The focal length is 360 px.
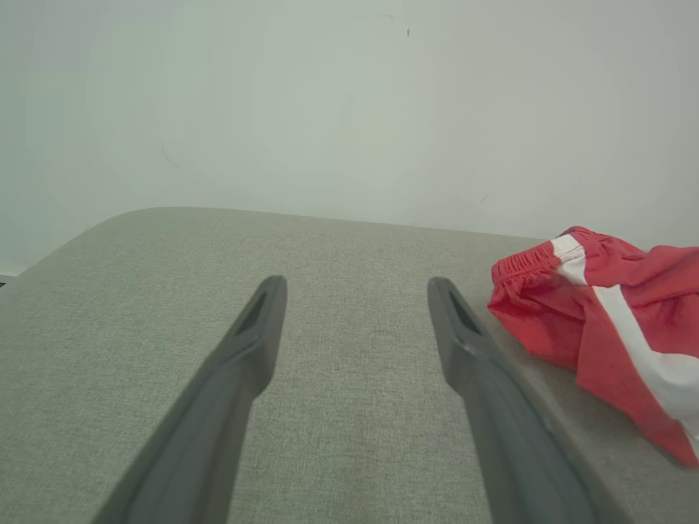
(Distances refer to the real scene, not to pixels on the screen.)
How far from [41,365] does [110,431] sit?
8.8 cm

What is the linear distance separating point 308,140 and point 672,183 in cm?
67.2

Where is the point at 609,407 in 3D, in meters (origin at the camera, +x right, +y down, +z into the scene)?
(0.179, 0.101, 0.235)

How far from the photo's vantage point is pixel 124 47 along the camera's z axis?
22.13 inches

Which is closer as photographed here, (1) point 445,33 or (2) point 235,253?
(2) point 235,253

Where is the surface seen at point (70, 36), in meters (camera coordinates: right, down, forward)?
(-0.451, -0.366, 0.554)

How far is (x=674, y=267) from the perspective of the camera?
0.223 meters

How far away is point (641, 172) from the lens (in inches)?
24.94

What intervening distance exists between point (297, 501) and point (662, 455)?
228 mm

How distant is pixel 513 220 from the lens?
2.235ft

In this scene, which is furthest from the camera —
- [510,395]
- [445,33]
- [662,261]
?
[445,33]

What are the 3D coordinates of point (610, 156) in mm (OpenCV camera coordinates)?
(461, -188, 624)

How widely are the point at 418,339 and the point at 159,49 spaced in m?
0.612

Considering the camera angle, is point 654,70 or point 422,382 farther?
point 654,70

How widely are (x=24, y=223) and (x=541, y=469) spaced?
0.967 m

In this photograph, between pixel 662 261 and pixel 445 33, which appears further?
pixel 445 33

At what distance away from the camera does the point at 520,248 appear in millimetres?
448

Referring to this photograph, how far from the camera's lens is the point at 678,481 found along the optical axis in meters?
0.197

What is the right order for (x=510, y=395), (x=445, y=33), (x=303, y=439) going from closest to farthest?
(x=510, y=395), (x=303, y=439), (x=445, y=33)

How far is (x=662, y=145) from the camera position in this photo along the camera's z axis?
2.008 feet

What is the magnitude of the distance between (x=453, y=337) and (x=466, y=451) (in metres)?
0.159

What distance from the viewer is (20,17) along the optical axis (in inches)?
21.24

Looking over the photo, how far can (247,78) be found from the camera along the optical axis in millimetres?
582
